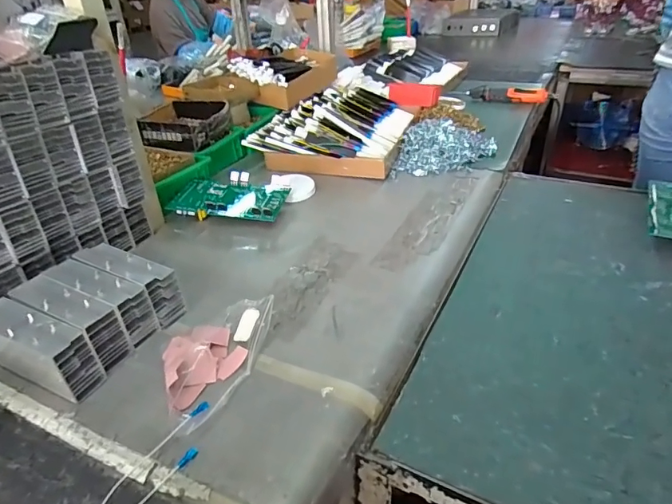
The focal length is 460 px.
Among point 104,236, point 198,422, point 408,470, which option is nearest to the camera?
point 408,470

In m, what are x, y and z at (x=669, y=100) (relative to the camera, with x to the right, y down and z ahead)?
(0.989, -0.451, 1.366)

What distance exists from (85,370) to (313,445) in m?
0.302

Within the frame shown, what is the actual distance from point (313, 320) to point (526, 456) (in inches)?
12.45

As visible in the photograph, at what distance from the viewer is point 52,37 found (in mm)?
674

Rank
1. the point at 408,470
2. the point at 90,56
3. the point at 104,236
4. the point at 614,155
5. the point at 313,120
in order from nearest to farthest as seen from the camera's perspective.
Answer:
the point at 408,470 → the point at 90,56 → the point at 104,236 → the point at 313,120 → the point at 614,155

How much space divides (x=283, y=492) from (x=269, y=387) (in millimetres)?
132

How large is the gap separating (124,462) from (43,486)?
3.17 inches

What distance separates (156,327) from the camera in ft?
2.162

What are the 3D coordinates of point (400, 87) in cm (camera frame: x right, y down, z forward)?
(20.2, -51.7, 144.5)

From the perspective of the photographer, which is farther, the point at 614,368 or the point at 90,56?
the point at 90,56

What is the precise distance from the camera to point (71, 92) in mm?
699

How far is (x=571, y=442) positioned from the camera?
1.596ft

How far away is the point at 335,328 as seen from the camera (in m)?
0.644

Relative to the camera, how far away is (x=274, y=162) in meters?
1.148

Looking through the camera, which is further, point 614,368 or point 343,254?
point 343,254

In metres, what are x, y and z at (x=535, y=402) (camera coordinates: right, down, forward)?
(0.231, 0.175, 0.535)

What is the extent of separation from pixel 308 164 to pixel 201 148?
26.4 cm

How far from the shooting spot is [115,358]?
611 millimetres

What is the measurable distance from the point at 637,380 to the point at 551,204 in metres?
0.484

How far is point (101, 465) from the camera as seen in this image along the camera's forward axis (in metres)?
0.485

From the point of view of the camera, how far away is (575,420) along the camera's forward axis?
0.509 metres

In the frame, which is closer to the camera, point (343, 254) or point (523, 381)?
point (523, 381)
